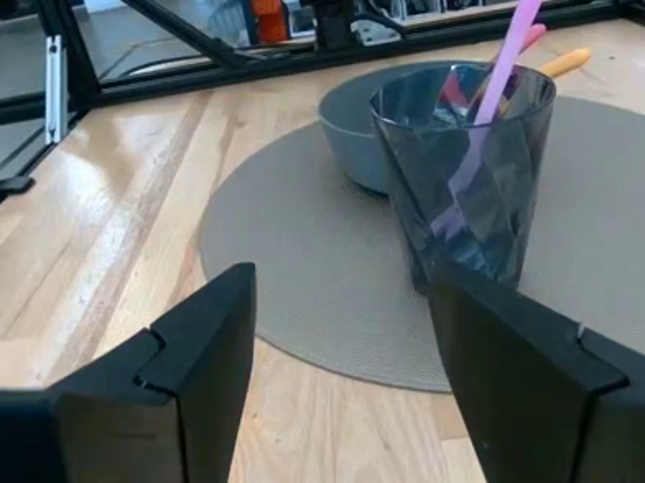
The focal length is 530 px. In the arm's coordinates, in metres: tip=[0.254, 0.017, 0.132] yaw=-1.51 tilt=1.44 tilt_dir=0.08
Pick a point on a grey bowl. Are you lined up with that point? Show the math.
Grey bowl: pixel (344, 104)
Where the gripper would land, going straight down: below the picture
Offset right in the picture ≈ 0.017 m
Offset up in the picture ≈ 0.355 m
Picture right, in the arm's axes = (cos(yaw), sin(yaw)) = (cos(-1.51), sin(-1.51)) = (0.061, -0.998)
Picture up, in the arm's axes = (-sin(yaw), cos(yaw)) = (0.998, 0.061)
Move = offset right × picture right + offset up × picture up = 0.017 × (0.061, -0.998) + 0.355 × (0.998, 0.061) = (0.355, 0.005) m
New position = tip + move = (0.254, 0.017) + (0.355, 0.005) = (0.609, 0.022) m
Length of the move = √(0.355² + 0.005²) = 0.355 m
Lined up (within 0.02 m)? 0.355 ≥ 0.02, so no
